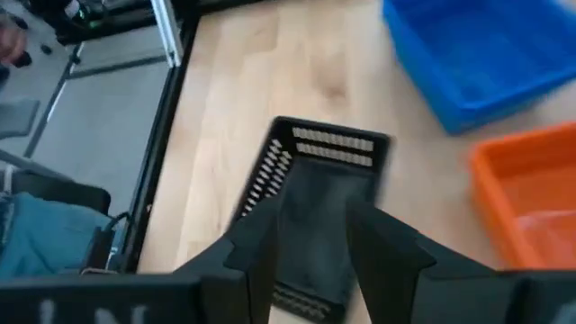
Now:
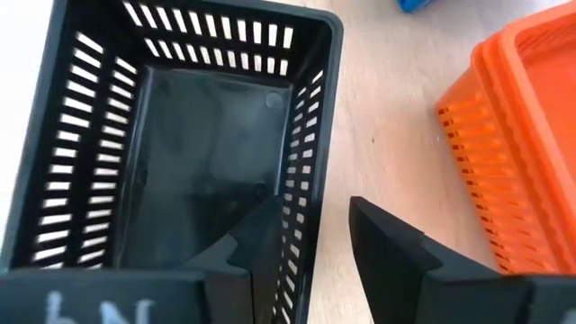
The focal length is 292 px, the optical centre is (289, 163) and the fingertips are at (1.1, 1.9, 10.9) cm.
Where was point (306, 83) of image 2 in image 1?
[378, 170]
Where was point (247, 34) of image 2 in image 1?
[350, 143]
